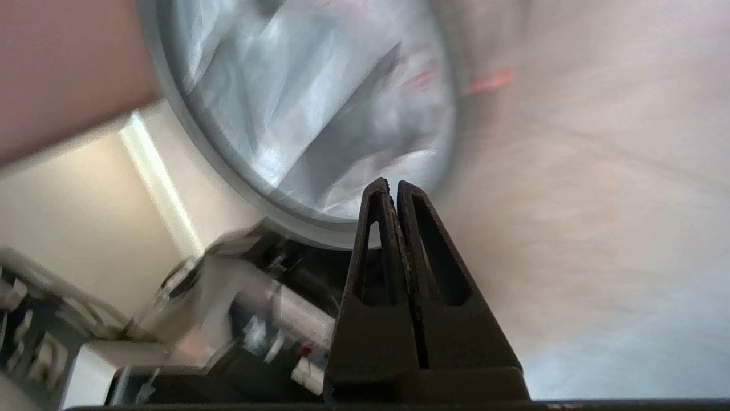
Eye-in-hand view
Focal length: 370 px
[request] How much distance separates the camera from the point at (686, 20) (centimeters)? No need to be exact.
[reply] 33 centimeters
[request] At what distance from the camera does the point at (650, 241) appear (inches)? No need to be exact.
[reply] 18 inches
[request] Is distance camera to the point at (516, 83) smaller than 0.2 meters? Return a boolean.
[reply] False
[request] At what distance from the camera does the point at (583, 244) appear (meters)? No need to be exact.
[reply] 0.50 meters
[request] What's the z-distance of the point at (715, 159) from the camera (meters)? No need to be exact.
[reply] 0.38 meters
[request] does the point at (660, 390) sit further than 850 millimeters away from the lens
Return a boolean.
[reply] False
